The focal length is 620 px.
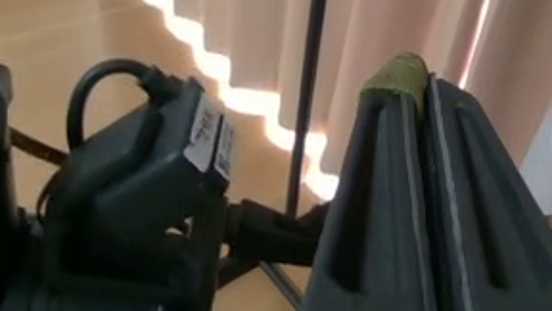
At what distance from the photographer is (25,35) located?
1.804m

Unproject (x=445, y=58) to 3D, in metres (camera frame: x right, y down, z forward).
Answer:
(0.260, -0.147, 0.916)

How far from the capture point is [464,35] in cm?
87.7

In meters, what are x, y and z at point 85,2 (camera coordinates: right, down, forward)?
(-0.555, -0.453, 1.921)

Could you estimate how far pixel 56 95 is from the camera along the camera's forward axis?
5.260ft

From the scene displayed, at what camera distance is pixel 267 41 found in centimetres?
143.6

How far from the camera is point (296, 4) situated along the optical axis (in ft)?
4.114

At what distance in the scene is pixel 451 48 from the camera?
892mm

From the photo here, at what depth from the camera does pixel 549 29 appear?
0.789m

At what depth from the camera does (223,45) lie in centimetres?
161.3

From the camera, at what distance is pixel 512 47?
0.832m

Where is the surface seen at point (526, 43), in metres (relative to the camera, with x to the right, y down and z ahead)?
(0.351, -0.156, 0.822)
